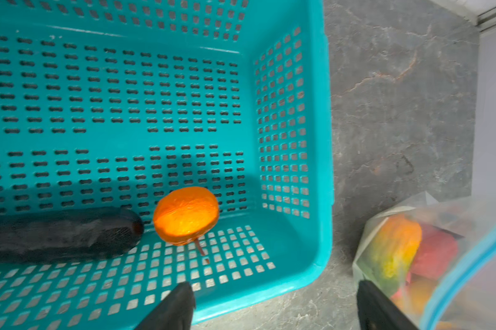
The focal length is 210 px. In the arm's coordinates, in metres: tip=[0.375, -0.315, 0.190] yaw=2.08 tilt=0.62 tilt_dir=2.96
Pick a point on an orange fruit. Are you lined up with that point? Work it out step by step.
Orange fruit: pixel (187, 212)
Spot straight below the gripper: (209, 221)
Error right in the picture ≈ -0.027 m
Error up in the picture ≈ 0.021 m
Picture right, in the arm's axes = (cos(yaw), sin(yaw)) = (cos(2.08), sin(2.08)) = (-0.487, 0.873)
Picture up, in the arm's axes = (-sin(yaw), cos(yaw)) = (-0.873, -0.487)
Move = error right × picture right + error up × picture up = -0.027 × (-0.487, 0.873) + 0.021 × (-0.873, -0.487) = (-0.005, -0.034) m
Target = tip + move = (0.375, -0.315) + (-0.005, -0.034) = (0.370, -0.349) m
Distance to move = √((-0.005)² + (-0.034)²) = 0.034 m
Lined up (within 0.02 m)? 0.034 ≥ 0.02, so no
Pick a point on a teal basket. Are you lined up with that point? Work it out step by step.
Teal basket: pixel (139, 95)
Spot straight below the gripper: (209, 221)
Error right in the picture ≈ -0.070 m
Error up in the picture ≈ 0.129 m
Picture right, in the arm's axes = (cos(yaw), sin(yaw)) = (cos(2.08), sin(2.08)) = (-0.487, 0.873)
Picture up, in the arm's axes = (-sin(yaw), cos(yaw)) = (-0.873, -0.487)
Move = error right × picture right + error up × picture up = -0.070 × (-0.487, 0.873) + 0.129 × (-0.873, -0.487) = (-0.079, -0.124) m
Target = tip + move = (0.375, -0.315) + (-0.079, -0.124) = (0.296, -0.439) m
Distance to move = √((-0.079)² + (-0.124)²) = 0.147 m
Lined up (within 0.02 m)? 0.147 ≥ 0.02, so no
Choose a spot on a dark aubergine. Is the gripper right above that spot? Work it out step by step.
Dark aubergine: pixel (85, 234)
Spot straight below the gripper: (209, 221)
Error right in the picture ≈ -0.105 m
Error up in the picture ≈ 0.006 m, ignoring height (the point only appears below the landing spot because of the viewpoint)
Picture right, in the arm's axes = (cos(yaw), sin(yaw)) = (cos(2.08), sin(2.08)) = (-0.487, 0.873)
Picture up, in the arm's axes = (-sin(yaw), cos(yaw)) = (-0.873, -0.487)
Move = error right × picture right + error up × picture up = -0.105 × (-0.487, 0.873) + 0.006 × (-0.873, -0.487) = (0.046, -0.095) m
Target = tip + move = (0.375, -0.315) + (0.046, -0.095) = (0.421, -0.410) m
Distance to move = √(0.046² + (-0.095)²) = 0.106 m
Lined up (within 0.02 m)? 0.106 ≥ 0.02, so no
